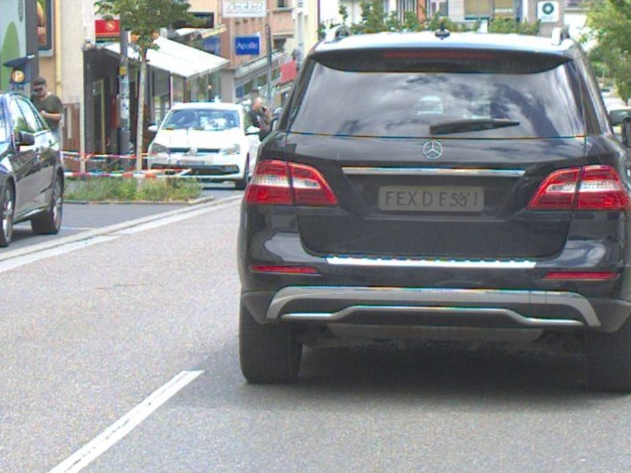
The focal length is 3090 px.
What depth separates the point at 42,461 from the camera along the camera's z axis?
40.8 feet

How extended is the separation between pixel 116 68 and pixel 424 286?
158ft

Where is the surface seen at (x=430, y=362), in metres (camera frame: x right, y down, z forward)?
(0.53, 0.58, 14.45)

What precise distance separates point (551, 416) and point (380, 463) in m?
2.00

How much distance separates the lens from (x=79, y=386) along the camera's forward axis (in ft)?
50.7

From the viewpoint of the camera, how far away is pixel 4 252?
28.3 meters

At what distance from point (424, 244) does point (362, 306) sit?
1.28 ft

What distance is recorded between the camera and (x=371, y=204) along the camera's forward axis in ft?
45.7

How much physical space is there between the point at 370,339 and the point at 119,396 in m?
1.38

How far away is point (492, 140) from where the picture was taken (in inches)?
549

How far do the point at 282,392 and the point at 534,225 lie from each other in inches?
61.8

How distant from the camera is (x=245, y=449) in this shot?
12760mm

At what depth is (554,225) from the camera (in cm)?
1391

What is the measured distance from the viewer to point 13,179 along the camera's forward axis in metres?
28.2

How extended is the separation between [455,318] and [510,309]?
246 millimetres

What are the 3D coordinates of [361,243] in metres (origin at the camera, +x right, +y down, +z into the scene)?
(0.21, 0.03, 14.00)

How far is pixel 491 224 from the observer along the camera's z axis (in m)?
14.0

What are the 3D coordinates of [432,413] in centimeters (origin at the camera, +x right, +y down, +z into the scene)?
(53, 81, 1425)
